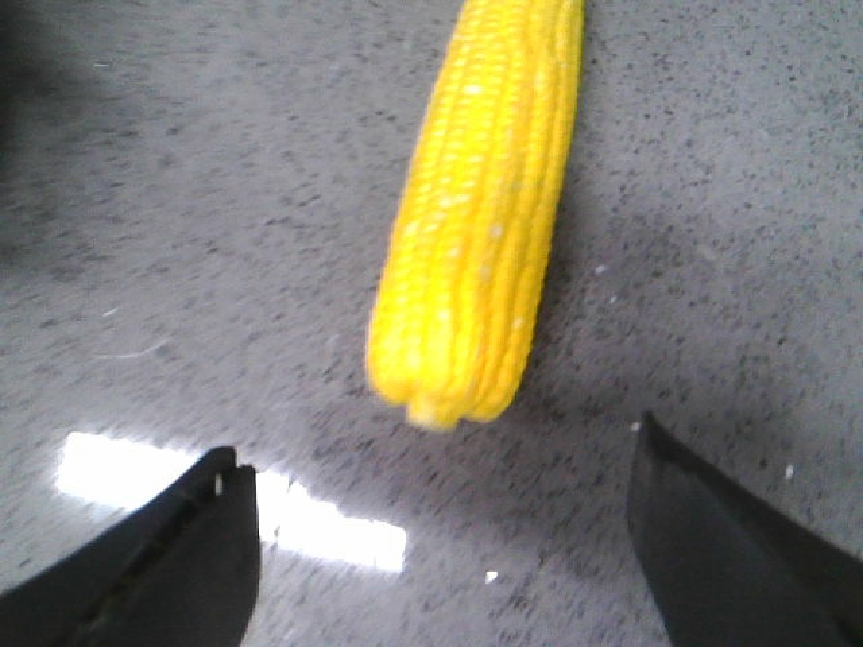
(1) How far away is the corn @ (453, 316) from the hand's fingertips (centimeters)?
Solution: 8.0
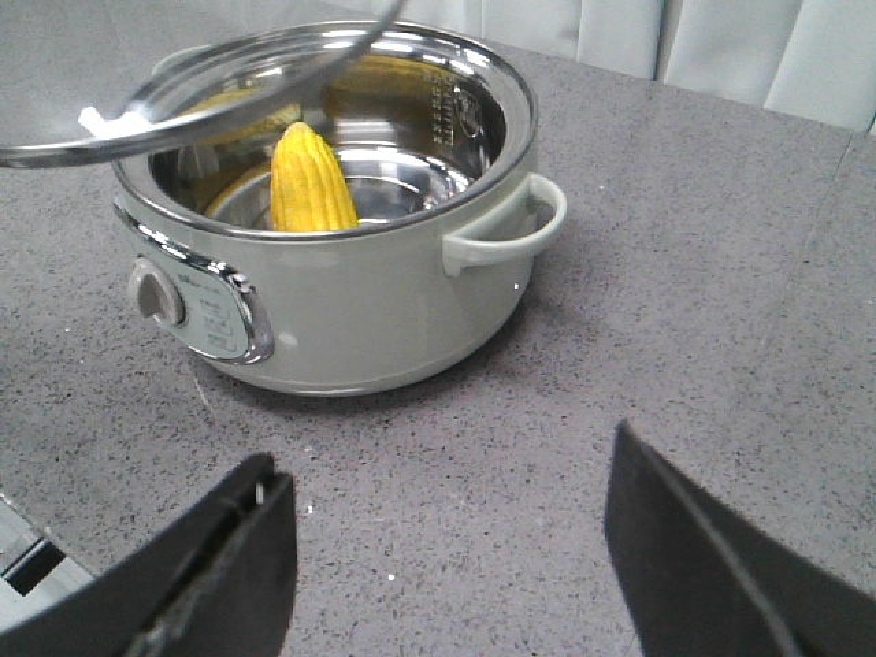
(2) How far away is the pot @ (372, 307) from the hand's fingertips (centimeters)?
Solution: 22.3
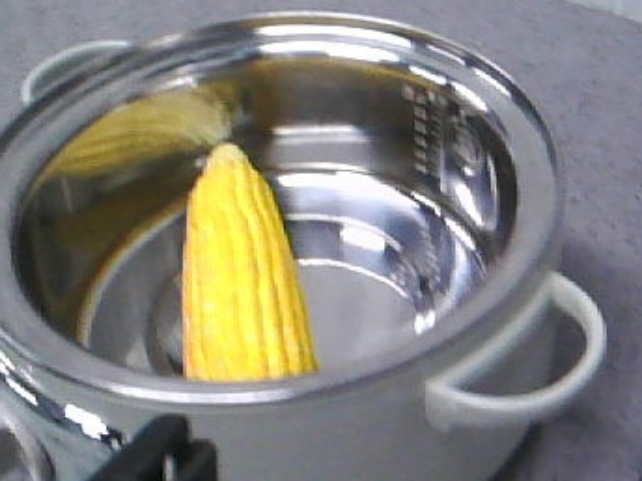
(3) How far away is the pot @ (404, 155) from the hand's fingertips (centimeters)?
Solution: 34.8
